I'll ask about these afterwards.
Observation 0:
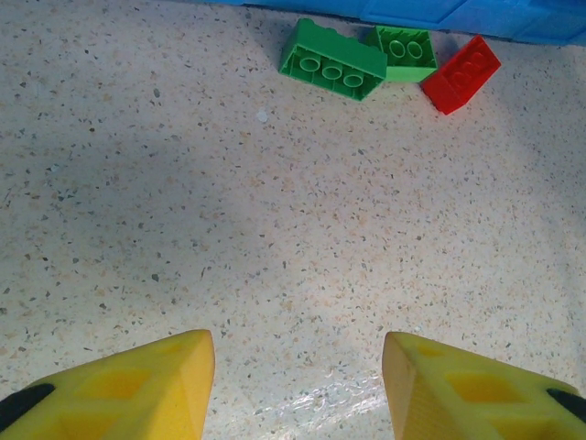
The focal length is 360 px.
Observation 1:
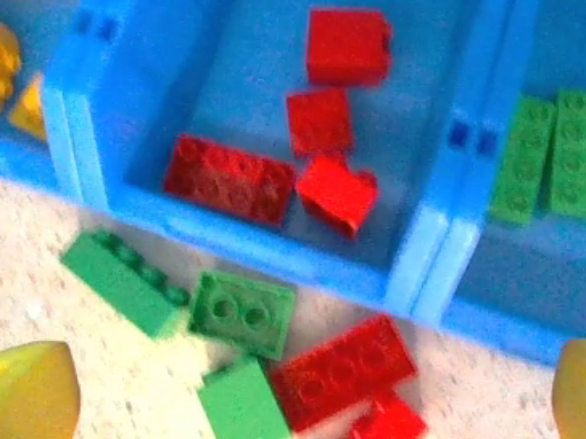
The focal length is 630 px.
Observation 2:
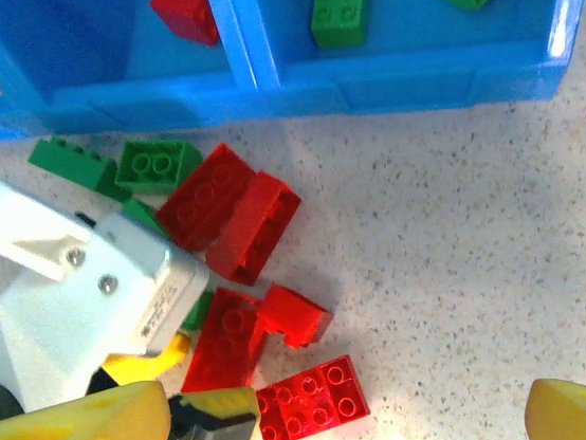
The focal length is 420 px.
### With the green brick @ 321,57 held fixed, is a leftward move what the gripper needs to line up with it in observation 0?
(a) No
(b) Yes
a

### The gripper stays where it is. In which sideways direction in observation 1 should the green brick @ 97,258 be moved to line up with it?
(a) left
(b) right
b

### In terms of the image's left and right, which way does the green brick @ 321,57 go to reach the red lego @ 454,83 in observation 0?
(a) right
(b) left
a

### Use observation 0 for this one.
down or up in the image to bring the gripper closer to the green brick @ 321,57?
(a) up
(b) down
a

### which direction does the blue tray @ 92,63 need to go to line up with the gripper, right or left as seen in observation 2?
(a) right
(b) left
a

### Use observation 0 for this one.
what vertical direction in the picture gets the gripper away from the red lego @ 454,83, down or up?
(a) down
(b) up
a

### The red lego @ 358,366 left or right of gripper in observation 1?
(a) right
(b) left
a

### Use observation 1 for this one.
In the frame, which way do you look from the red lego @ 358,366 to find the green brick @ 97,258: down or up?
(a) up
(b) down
a

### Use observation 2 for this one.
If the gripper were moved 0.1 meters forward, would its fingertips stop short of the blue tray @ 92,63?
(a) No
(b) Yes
b

